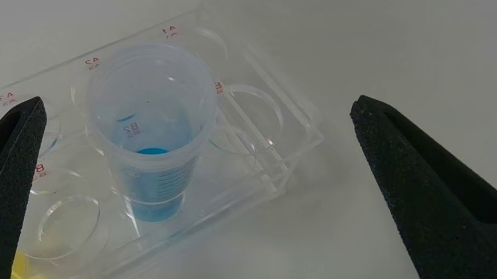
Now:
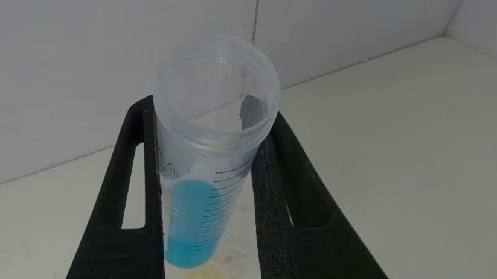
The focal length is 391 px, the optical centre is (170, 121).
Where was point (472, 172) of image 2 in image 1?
out of view
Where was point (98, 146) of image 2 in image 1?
out of view
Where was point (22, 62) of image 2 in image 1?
out of view
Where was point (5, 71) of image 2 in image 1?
out of view
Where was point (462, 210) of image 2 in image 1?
[493, 57]
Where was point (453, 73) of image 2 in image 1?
out of view
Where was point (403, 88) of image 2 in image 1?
out of view
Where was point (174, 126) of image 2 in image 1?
moved
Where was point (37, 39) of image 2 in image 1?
out of view
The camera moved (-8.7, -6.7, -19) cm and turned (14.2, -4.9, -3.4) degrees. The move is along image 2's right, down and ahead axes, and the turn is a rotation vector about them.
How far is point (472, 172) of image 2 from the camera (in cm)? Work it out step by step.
Match in image 1: out of view, so can't triangulate
Depth ~ 46.9 cm
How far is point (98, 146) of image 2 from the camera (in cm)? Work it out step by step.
Match in image 1: out of view, so can't triangulate
Depth ~ 50.4 cm
